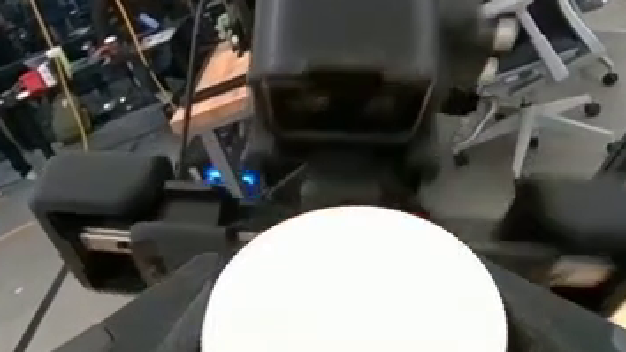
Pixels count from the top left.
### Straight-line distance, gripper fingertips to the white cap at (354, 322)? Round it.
3cm

